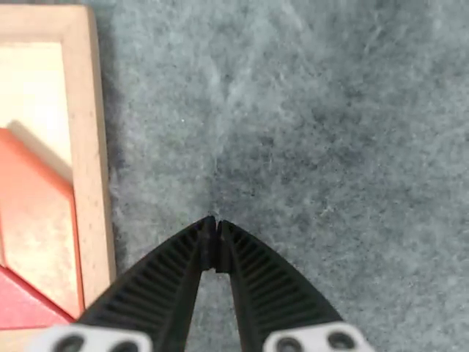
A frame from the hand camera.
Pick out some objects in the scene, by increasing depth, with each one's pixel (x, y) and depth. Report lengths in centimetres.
- wooden tray: [50, 92], 12.0 cm
- orange puzzle piece: [39, 233], 12.6 cm
- red puzzle piece: [22, 306], 12.8 cm

